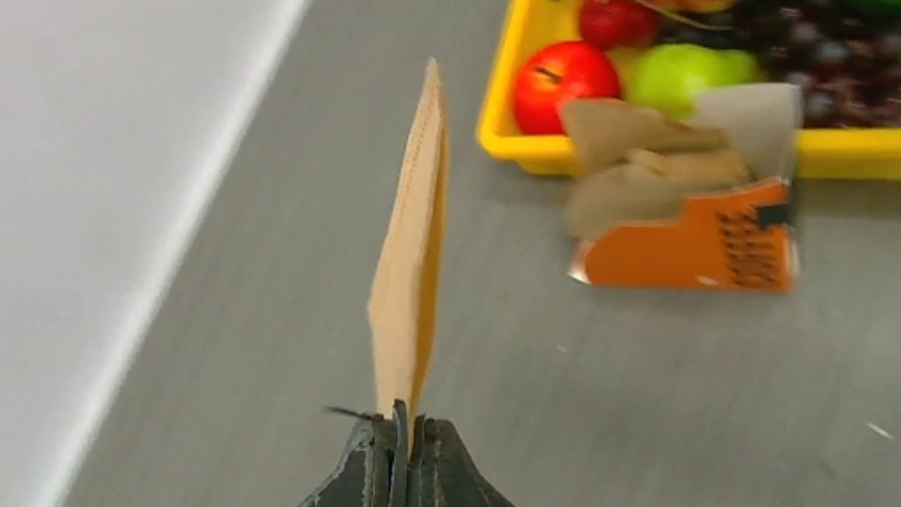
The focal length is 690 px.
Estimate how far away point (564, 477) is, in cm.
45.4
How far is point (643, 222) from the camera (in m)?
0.378
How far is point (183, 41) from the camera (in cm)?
65.6
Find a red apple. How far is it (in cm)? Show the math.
Position in the image: (569, 71)
Endpoints: (515, 116), (603, 56)
Apparent size = √((603 − 515)² + (116 − 56)²) = 107 px
Physical size ≈ 6.8 cm
Depth = focal length × physical size / apparent size = 690 × 6.8 / 107 = 43.9 cm
